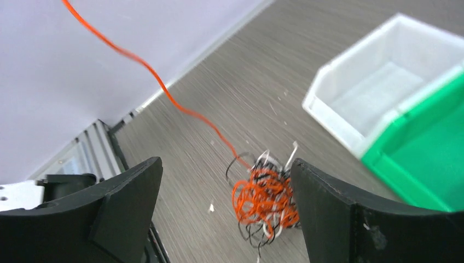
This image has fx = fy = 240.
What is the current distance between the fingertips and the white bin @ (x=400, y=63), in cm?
38.3 centimeters.

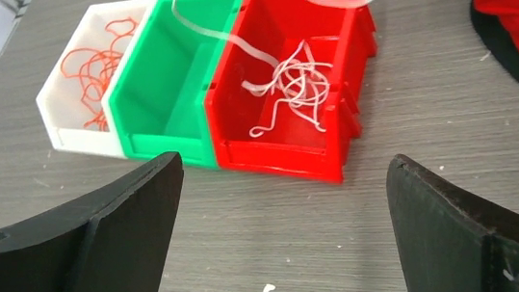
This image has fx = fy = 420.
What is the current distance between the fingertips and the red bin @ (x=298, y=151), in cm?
19.0 centimeters.

